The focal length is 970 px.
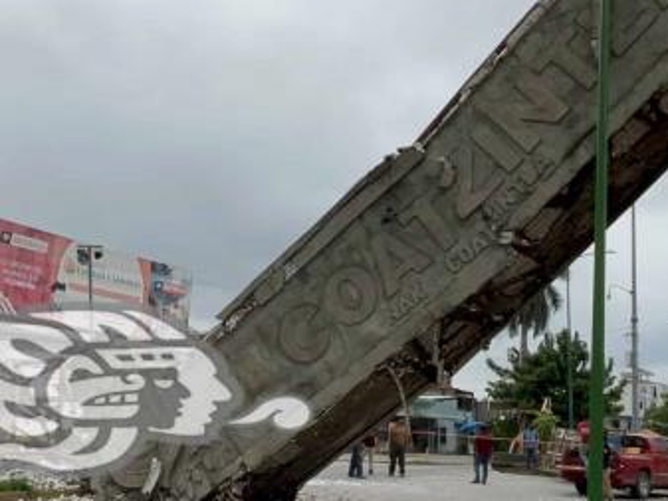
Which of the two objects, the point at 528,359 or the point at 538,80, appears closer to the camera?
the point at 538,80

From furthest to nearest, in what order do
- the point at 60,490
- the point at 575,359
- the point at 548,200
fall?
the point at 575,359
the point at 60,490
the point at 548,200

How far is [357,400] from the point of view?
11959mm

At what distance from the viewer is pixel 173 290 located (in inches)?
1977

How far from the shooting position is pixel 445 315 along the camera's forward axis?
1105cm

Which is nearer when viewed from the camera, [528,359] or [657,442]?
[657,442]

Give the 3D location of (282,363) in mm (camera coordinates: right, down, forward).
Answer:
(-622, 1369, 11606)

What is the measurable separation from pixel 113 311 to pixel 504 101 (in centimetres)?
1354

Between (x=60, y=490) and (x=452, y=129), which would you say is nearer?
(x=452, y=129)

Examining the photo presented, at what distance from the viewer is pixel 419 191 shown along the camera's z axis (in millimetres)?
11081

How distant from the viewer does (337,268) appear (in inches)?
448

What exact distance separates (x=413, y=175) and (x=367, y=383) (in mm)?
2564

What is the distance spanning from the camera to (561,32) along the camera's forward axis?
35.1ft

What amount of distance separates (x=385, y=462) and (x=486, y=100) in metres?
24.0

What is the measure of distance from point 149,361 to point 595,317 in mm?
7599

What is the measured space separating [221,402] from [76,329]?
27.2 feet

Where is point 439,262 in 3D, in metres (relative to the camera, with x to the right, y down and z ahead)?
(1.18, 0.14, 10.91)

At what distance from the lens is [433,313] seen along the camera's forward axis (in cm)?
1088

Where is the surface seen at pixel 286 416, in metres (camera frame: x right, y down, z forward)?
(-0.57, 1.99, 11.44)

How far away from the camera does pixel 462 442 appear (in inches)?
1884

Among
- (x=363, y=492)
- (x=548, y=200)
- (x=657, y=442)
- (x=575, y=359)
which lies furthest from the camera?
(x=575, y=359)

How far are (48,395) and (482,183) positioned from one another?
31.5 ft

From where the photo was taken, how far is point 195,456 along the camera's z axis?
12.0 meters
